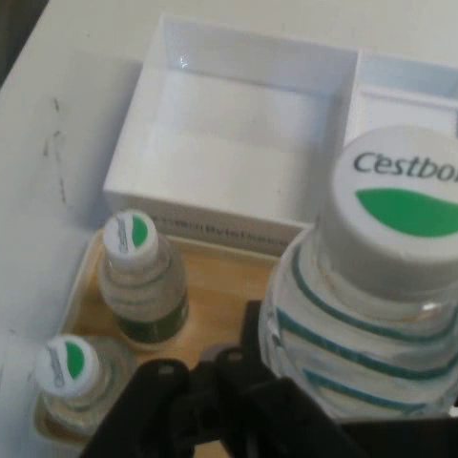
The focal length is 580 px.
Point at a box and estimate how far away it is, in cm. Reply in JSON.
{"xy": [241, 118], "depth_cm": 60.1}
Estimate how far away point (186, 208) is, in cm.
48.3
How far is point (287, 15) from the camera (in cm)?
66.1
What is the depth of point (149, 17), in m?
0.654
